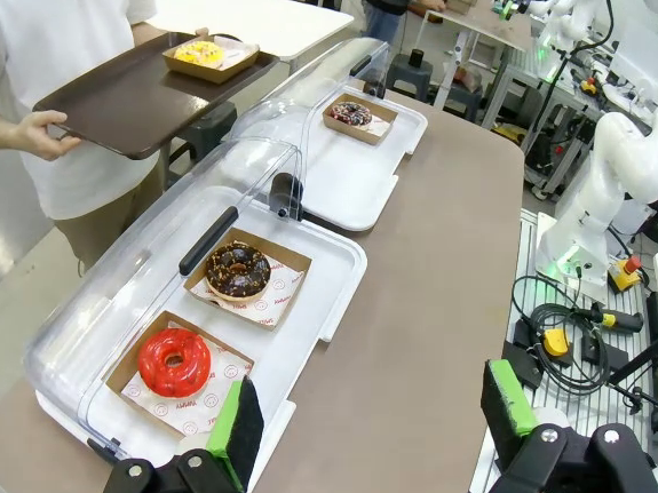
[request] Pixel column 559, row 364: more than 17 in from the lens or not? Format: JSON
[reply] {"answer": true}
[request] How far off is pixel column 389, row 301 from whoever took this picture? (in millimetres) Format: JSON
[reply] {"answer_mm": 628}
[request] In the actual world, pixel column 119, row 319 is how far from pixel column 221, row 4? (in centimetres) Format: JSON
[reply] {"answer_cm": 151.7}
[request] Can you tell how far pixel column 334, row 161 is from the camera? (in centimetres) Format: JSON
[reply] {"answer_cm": 81.1}
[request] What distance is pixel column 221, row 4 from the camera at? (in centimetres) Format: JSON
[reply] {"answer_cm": 143.2}
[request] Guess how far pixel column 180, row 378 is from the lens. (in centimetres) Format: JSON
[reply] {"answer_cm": 45.6}
